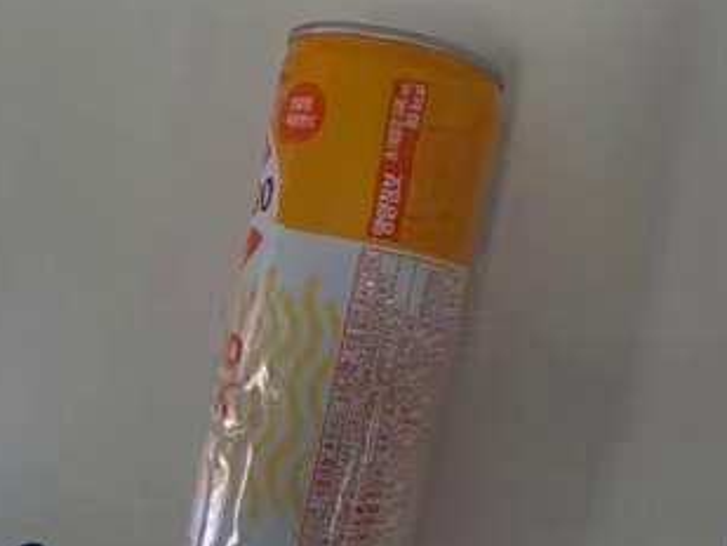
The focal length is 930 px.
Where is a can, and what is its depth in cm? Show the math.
Pixel: (349, 335)
Edges: (231, 313), (455, 360)
Apparent span = √((455 − 231)² + (360 − 313)²) = 229 px
Physical span ≈ 5.2 cm
Distance = focal length × physical span ÷ apparent span = 930 × 5.2 ÷ 229 = 21.1 cm
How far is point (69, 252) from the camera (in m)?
0.279
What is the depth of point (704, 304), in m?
0.218
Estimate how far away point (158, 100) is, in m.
0.271
